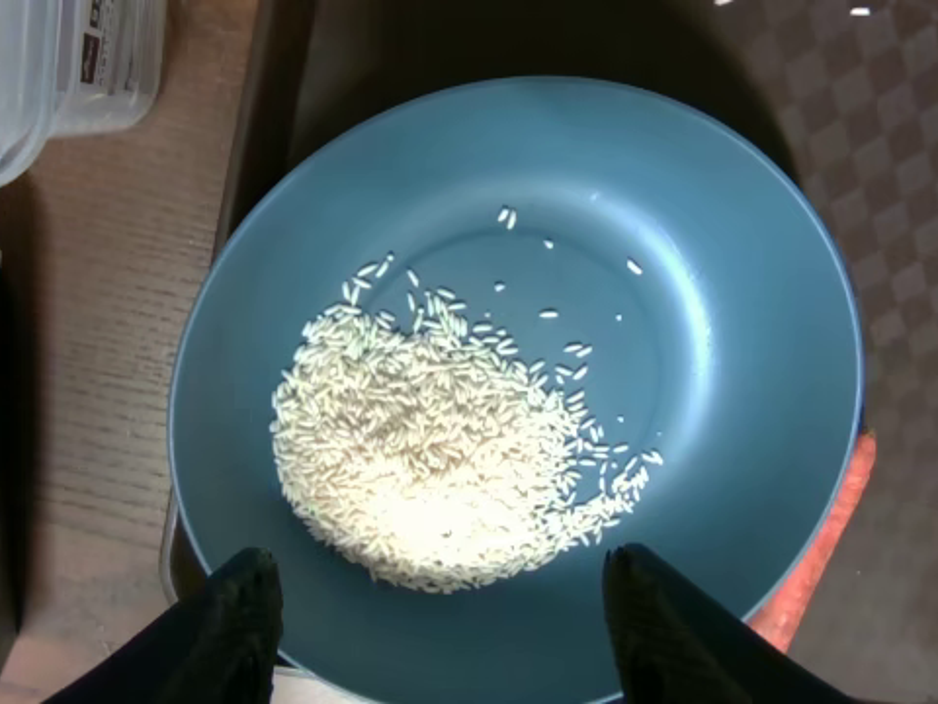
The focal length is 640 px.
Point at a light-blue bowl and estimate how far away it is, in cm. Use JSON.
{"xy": [628, 178], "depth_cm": 19.2}
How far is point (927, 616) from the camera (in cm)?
28.7
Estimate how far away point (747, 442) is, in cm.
22.0
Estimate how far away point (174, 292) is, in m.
0.20
